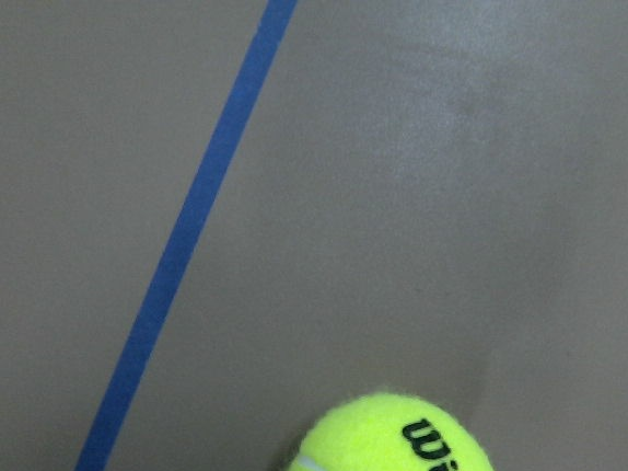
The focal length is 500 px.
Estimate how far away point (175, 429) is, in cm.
18.8
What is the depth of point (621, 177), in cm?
20.3
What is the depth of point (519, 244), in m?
0.199
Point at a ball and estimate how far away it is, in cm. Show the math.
Position in the image: (387, 460)
Edges: (294, 459), (488, 459)
Apparent span = 488 - 294 = 194 px
Physical span ≈ 5.9 cm
Depth = focal length * physical span / apparent span = 500 * 5.9 / 194 = 15.2 cm
